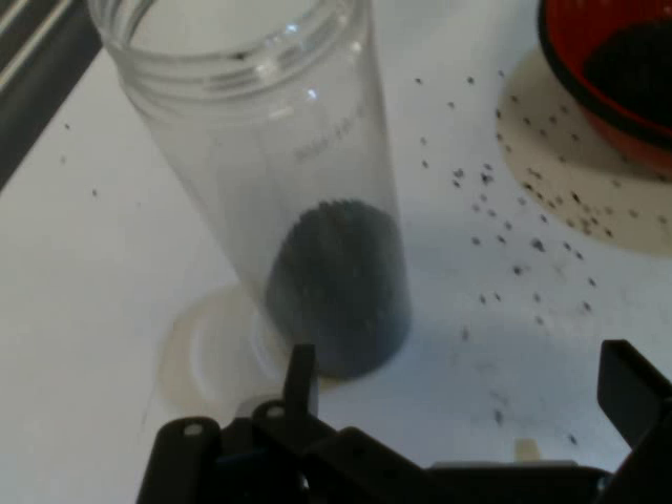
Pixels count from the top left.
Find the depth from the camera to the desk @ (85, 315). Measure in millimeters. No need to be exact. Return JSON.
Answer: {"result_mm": 320}
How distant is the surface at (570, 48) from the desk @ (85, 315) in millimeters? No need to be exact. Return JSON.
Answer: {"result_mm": 280}
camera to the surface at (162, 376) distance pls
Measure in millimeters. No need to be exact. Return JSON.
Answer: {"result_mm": 295}
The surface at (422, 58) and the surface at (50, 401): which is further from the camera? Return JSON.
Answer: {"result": "surface at (422, 58)"}
